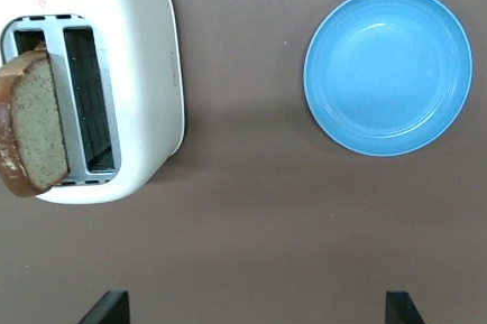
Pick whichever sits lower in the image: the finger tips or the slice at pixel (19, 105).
In the image, the finger tips appear lower than the slice at pixel (19, 105).
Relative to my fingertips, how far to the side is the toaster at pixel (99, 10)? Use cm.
The side-to-side move that centers the gripper on the toaster at pixel (99, 10) is 14.4 cm to the left.
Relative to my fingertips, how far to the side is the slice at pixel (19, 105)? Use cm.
The side-to-side move that centers the gripper on the slice at pixel (19, 105) is 18.6 cm to the left.
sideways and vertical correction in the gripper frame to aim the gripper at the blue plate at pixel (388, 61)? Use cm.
Aligning the claw with the blue plate at pixel (388, 61) in gripper coordinates takes 13.3 cm to the right and 12.0 cm up.
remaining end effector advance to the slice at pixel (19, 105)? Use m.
Projected onto the approach axis, the distance from the fingertips to the slice at pixel (19, 105) comes to 0.159 m.
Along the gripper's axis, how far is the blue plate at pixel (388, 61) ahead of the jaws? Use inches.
Measured along the approach axis, the fingertips are short of the blue plate at pixel (388, 61) by 14.6 in.
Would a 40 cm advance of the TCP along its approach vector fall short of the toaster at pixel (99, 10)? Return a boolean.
False
